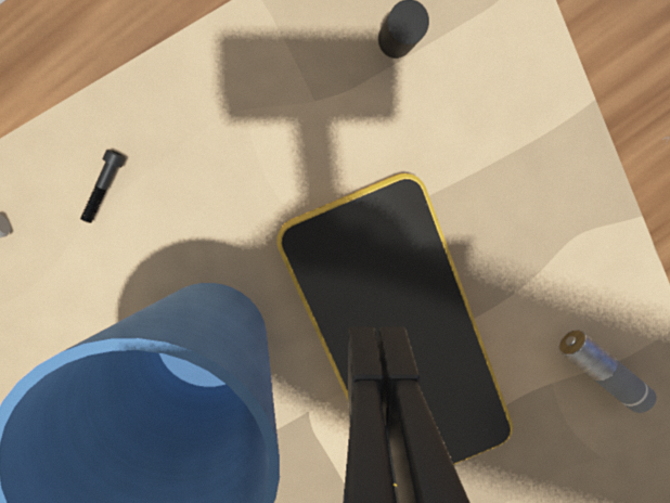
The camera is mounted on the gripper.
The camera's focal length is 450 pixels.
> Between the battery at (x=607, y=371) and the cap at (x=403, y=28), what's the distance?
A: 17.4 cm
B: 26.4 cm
A
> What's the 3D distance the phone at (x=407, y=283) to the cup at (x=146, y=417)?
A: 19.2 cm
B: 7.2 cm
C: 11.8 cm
C
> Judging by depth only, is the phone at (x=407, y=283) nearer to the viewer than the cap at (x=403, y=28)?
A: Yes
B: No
B
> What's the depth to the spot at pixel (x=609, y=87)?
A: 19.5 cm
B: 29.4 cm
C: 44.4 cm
A
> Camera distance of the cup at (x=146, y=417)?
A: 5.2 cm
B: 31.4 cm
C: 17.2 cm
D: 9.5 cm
C
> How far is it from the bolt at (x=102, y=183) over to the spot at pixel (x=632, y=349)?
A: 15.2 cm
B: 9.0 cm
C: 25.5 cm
C
